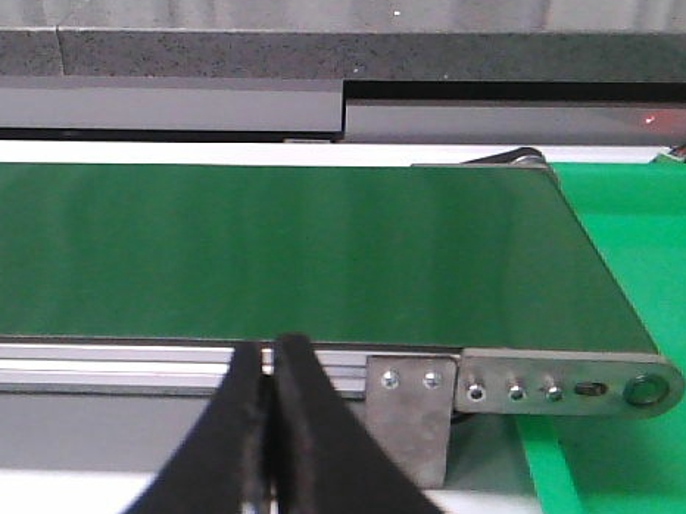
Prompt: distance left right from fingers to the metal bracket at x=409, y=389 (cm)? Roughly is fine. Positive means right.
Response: +5

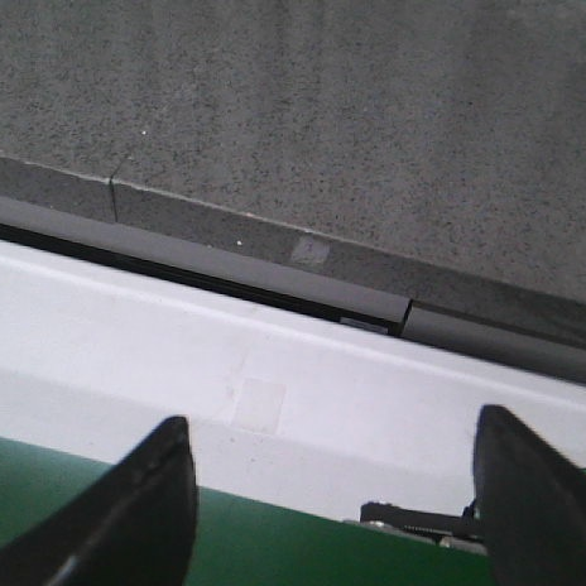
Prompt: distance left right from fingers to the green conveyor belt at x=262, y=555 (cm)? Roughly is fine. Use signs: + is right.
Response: -4

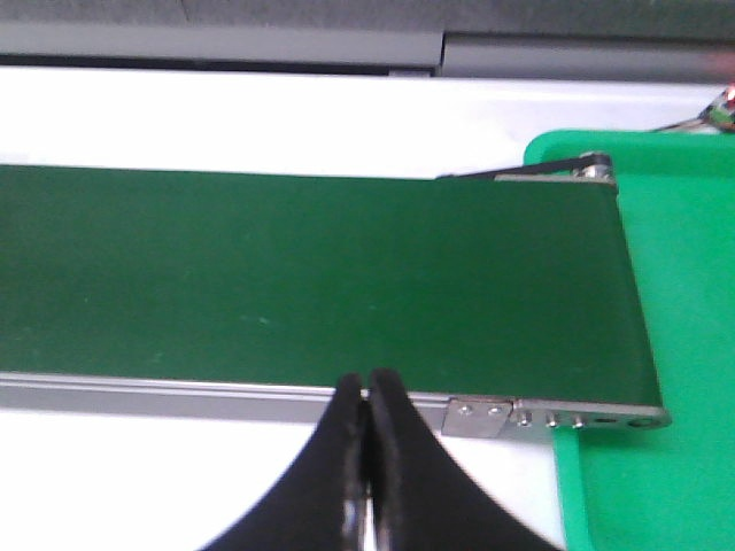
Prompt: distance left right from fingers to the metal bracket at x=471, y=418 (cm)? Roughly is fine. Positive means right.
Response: +6

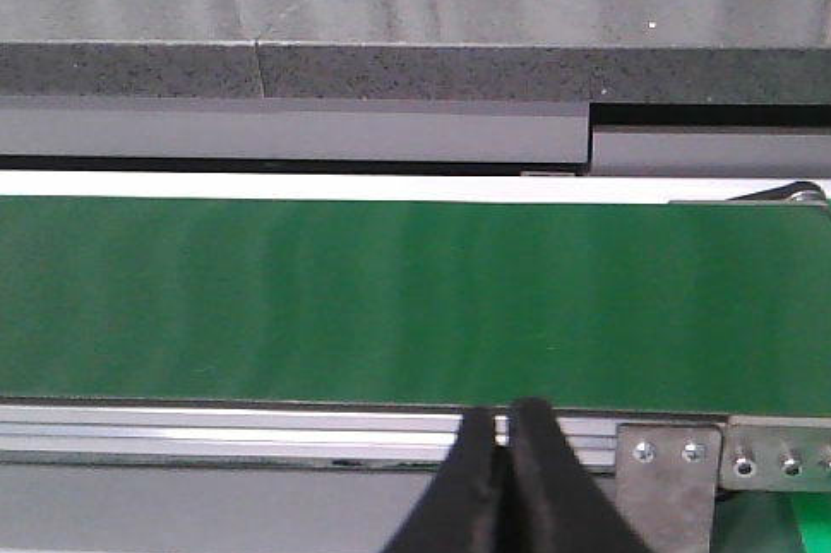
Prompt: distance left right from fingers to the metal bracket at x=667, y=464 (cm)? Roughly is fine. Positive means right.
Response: +5

